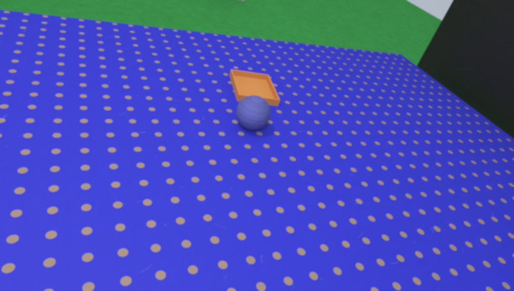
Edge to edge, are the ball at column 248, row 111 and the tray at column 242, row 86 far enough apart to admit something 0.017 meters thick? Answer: Yes.
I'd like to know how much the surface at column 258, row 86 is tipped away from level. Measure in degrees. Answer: 0 degrees.
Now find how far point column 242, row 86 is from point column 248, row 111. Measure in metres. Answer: 0.111 meters.
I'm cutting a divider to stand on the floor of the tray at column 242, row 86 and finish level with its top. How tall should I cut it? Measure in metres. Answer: 0.008 meters.
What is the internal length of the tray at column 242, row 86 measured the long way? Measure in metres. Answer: 0.066 meters.
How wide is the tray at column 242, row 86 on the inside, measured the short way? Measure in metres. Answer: 0.053 meters.
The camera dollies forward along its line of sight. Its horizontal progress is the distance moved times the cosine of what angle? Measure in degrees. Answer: 35 degrees.
